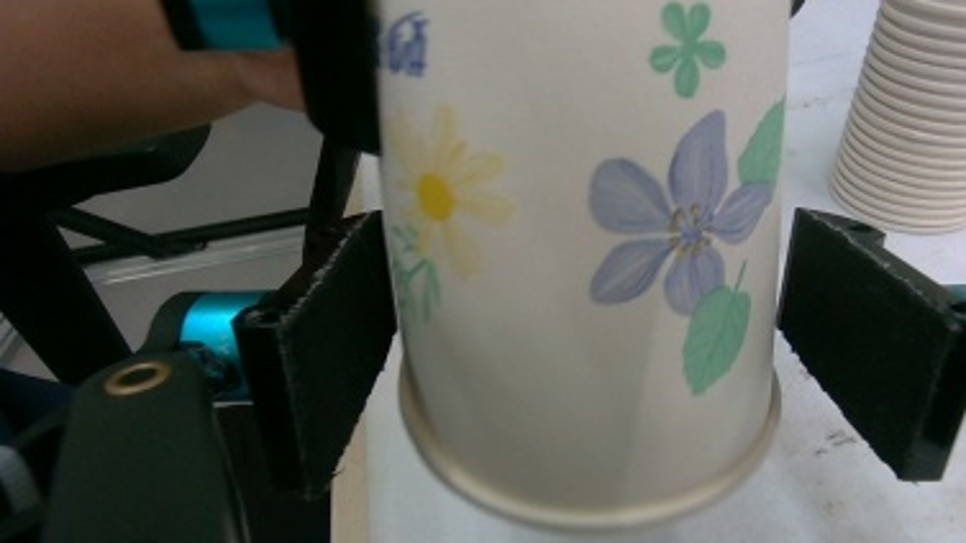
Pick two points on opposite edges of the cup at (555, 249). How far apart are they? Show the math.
True size ≈ 5.8 cm
Edge pixels: (390, 249), (777, 249)
Apparent size = 777 − 390 = 387 px
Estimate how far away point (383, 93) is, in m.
0.086
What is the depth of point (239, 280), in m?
1.251
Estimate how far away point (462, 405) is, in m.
0.084
